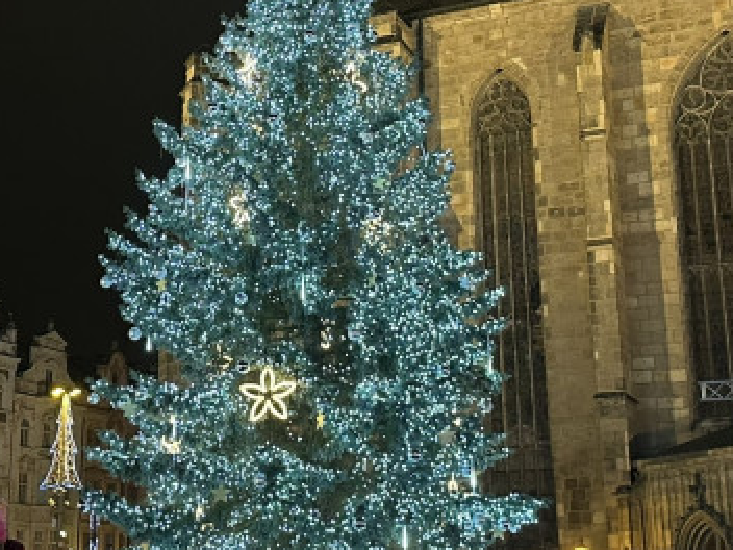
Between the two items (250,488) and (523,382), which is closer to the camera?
(250,488)

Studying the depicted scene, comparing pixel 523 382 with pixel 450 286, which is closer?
pixel 450 286

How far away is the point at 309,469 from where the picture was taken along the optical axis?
13486mm

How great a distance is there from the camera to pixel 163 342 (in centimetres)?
1465

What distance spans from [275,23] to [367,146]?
183cm

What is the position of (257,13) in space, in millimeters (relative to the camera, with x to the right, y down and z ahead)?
(-1275, -3051, 15321)

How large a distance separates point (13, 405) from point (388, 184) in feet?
118

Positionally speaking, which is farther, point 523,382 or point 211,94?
point 523,382

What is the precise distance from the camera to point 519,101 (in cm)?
2962

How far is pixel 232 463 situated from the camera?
1392cm

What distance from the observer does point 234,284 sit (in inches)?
561

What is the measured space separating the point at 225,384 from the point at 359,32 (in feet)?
14.7

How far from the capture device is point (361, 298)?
14.1 m

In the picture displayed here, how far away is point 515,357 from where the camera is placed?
29.1m

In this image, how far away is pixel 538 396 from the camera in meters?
28.8

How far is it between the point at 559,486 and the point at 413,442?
1383 centimetres

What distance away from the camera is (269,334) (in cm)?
1468

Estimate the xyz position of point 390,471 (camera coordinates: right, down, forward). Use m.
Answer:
(0.24, 2.04, 13.84)

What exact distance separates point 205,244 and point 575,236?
14911 millimetres

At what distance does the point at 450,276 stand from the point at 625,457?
12.6 metres

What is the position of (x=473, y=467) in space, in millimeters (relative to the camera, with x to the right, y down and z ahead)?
(1190, 2144, 14922)
